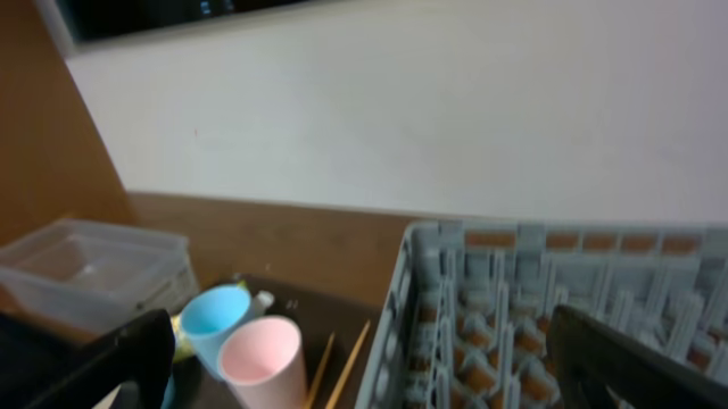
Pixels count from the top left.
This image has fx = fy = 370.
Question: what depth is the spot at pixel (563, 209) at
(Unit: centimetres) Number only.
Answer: 57.9

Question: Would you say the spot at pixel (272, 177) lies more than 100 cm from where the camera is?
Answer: no

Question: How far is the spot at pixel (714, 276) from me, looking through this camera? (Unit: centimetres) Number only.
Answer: 39.8

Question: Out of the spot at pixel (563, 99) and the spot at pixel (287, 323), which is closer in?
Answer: spot at pixel (287, 323)

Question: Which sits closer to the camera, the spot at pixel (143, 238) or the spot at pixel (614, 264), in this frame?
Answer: spot at pixel (614, 264)

